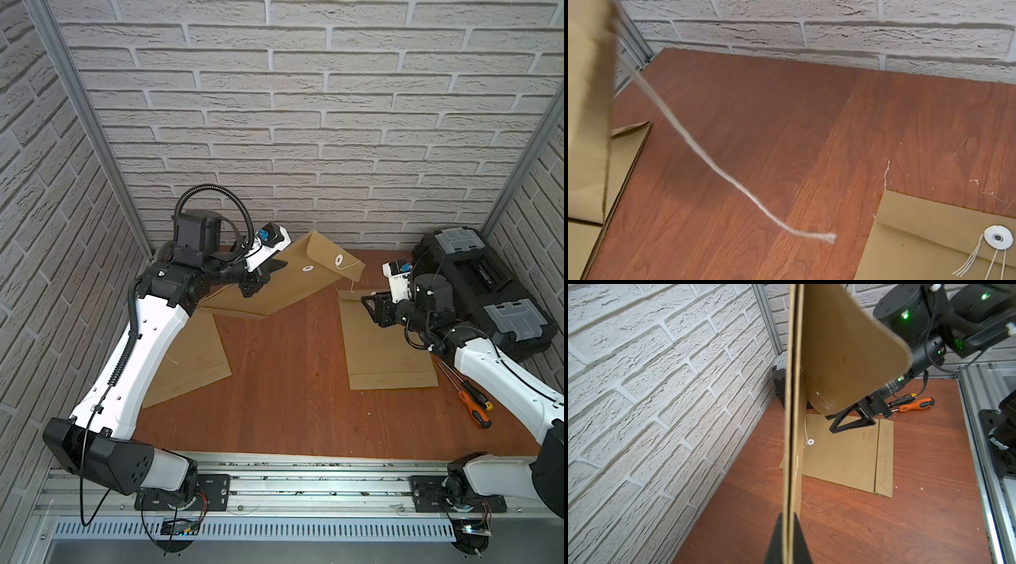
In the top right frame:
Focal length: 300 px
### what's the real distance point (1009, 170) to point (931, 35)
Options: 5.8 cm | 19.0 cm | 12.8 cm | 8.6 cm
19.0 cm

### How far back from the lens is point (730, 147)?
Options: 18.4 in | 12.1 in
18.4 in

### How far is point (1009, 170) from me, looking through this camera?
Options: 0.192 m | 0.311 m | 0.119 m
0.311 m

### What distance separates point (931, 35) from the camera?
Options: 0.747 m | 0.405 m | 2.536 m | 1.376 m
0.405 m

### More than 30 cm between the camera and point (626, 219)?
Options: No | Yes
Yes

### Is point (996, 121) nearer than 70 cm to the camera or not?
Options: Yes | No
Yes

